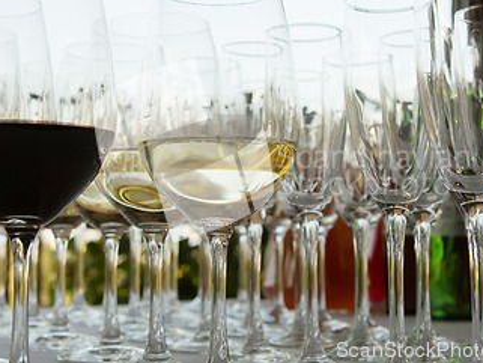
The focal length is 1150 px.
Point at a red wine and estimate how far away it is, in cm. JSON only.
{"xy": [21, 166], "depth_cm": 60.1}
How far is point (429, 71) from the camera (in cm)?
59.8
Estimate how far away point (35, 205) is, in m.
0.612
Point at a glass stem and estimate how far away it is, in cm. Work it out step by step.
Pixel: (479, 270)
Endpoints: (477, 201), (480, 360)
Size in pixels = √((480 − 477)² + (360 − 201)²) = 159 px
Actual size ≈ 8.3 cm
Depth = focal length × actual size / size in pixels = 1150 × 8.3 / 159 = 60.0 cm
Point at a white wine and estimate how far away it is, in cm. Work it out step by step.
Pixel: (218, 175)
Endpoints: (154, 175), (286, 173)
Size in pixels = √((286 − 154)² + (175 − 173)²) = 132 px
Actual size ≈ 7.0 cm
Depth = focal length × actual size / size in pixels = 1150 × 7.0 / 132 = 61.0 cm
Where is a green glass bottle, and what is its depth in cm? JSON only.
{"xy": [459, 265], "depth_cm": 97.3}
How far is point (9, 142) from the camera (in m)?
0.595
